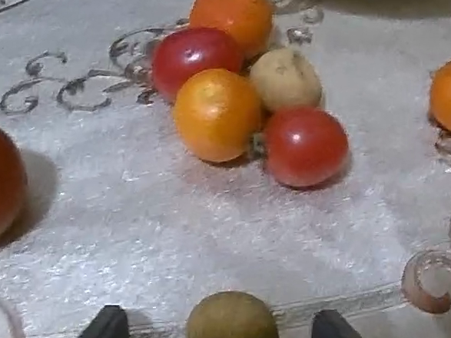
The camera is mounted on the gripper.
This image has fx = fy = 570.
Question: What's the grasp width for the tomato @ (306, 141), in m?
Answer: 0.029 meters.

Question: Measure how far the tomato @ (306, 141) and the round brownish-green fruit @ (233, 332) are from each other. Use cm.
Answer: 7.1 centimeters.

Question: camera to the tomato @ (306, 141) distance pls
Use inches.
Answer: 7.3 inches.

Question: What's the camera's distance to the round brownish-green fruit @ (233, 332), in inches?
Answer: 5.7 inches.

